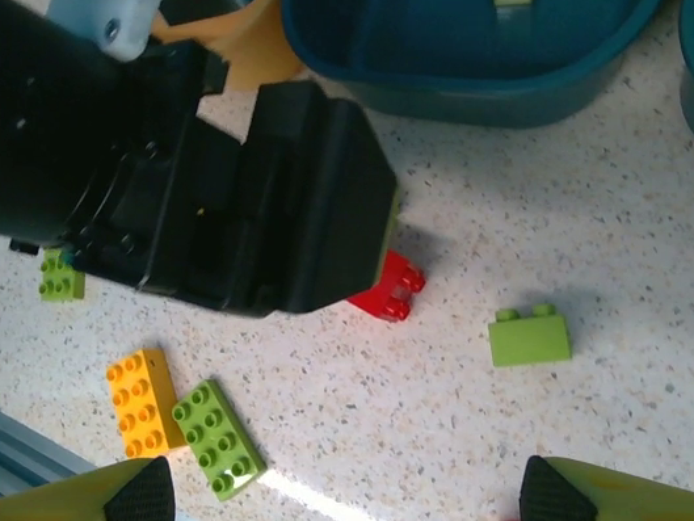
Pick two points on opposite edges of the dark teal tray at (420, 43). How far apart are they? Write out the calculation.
True size ≈ 13.8 cm
Edges: (294, 49), (623, 49)
Size in the image = 623 − 294 = 329 px
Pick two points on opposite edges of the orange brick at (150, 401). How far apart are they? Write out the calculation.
True size ≈ 3.6 cm
Edges: (115, 410), (174, 396)
Size in the image = √((174 − 115)² + (410 − 396)²) = 61 px
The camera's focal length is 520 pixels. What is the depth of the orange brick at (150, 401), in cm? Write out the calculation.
Depth = focal length × true size ÷ size in the image = 520 × 3.6 ÷ 61 = 30.7 cm
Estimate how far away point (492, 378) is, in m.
0.249
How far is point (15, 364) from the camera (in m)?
0.383
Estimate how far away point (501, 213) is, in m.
0.258
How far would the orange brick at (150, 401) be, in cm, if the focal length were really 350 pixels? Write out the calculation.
Depth = focal length × true size ÷ size in the image = 350 × 3.6 ÷ 61 = 20.7 cm
